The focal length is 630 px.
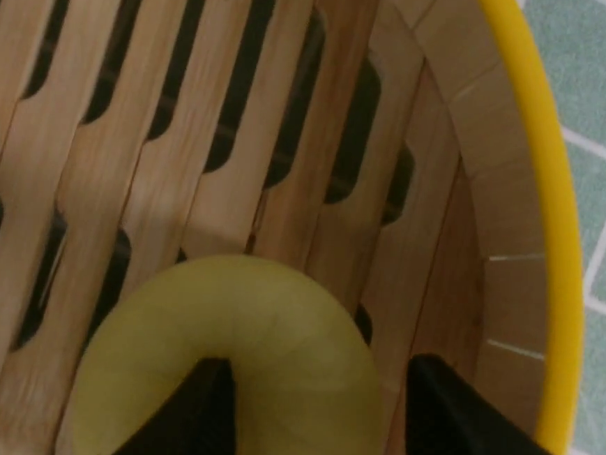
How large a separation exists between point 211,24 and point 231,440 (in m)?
0.09

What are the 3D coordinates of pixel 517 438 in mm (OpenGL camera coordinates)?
(29, -28, -86)

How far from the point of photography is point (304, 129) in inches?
5.87

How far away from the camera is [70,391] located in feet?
0.46

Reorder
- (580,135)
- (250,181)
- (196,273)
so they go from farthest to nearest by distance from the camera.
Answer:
(580,135)
(250,181)
(196,273)

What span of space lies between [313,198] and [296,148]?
0.01 m

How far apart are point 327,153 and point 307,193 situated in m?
0.01

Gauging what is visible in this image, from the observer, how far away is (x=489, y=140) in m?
0.14

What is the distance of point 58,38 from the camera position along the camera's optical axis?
0.480 ft

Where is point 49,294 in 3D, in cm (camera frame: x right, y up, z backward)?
(-5.7, -1.5, -14.2)

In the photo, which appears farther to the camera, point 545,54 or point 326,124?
point 545,54

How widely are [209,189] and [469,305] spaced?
0.220 feet

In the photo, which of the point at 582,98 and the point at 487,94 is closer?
the point at 487,94

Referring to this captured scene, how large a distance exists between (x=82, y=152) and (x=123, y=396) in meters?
0.06

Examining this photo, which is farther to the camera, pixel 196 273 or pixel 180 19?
pixel 180 19

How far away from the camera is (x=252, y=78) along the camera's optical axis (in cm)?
15.0

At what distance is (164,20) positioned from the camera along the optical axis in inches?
5.83

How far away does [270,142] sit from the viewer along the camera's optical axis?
149 millimetres

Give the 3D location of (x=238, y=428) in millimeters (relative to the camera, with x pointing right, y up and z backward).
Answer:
(-12, -38, -119)

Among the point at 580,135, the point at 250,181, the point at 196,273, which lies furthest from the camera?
the point at 580,135

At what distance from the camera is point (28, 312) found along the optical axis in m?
0.14

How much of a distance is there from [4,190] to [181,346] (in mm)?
58

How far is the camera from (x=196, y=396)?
98 mm
